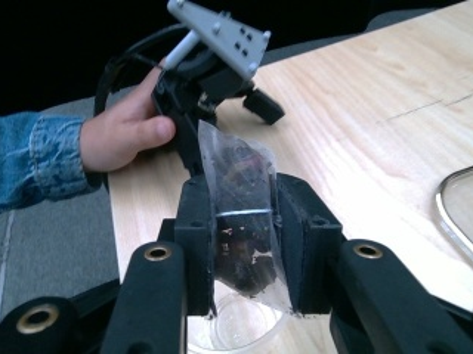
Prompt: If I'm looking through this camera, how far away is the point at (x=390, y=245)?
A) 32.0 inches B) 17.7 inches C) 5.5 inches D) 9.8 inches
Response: D

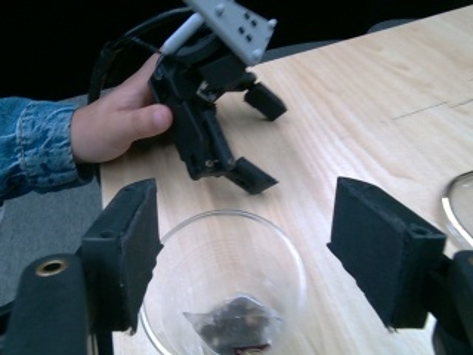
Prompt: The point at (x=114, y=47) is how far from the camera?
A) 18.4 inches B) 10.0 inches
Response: B

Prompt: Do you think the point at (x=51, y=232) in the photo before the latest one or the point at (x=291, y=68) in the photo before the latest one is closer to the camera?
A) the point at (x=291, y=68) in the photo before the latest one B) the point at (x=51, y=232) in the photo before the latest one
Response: A

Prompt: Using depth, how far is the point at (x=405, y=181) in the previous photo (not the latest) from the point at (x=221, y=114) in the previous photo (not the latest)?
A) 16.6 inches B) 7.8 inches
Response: B

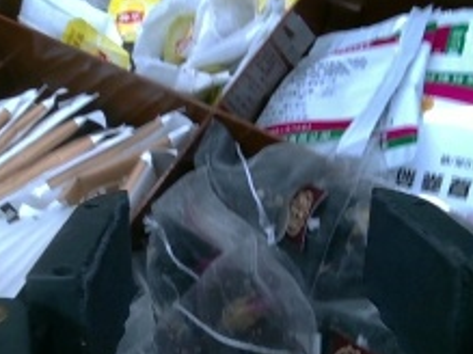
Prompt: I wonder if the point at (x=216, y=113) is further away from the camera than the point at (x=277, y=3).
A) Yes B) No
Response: B

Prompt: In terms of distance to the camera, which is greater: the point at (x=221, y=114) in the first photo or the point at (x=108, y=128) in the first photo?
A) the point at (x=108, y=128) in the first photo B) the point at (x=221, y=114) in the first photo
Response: B

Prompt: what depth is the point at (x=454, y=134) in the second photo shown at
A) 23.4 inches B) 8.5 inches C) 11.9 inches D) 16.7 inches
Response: C

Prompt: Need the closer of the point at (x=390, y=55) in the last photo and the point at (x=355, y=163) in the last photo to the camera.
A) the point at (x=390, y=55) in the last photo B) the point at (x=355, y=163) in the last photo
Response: B

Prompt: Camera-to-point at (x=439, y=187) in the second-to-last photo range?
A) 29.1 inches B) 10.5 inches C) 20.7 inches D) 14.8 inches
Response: B

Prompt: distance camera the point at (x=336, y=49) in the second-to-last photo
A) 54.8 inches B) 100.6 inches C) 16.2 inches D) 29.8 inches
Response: C

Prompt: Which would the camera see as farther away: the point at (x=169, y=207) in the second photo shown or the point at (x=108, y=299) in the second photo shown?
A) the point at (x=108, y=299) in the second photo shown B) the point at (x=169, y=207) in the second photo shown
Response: B

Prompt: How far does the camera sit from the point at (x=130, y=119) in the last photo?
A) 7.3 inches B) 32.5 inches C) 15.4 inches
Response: A

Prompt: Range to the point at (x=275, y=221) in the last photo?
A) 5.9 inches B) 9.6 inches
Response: A

